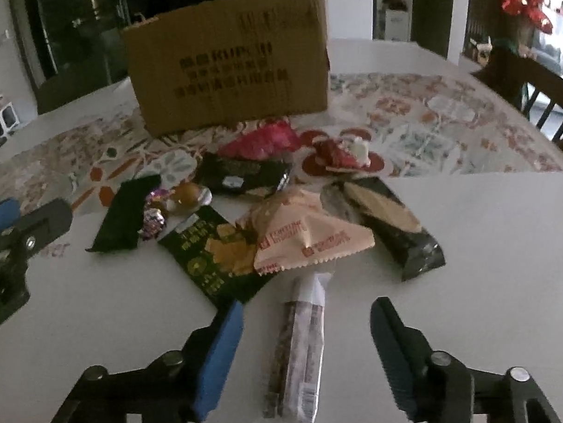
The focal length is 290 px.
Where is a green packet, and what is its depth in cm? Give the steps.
Location: (213, 252)
Edges: (192, 281), (248, 231)
Span in the image = √((248 − 192)² + (281 − 231)²) = 75 px
Physical span ≈ 5.1 cm
Distance = focal length × physical span / span in the image = 290 × 5.1 / 75 = 19.7 cm
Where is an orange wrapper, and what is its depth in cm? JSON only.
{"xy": [298, 233], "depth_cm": 15.6}
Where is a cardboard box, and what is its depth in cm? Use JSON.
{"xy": [244, 57], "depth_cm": 26.3}
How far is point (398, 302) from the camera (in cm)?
16.3
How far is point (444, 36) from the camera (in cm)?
215.1
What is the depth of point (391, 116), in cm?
31.9
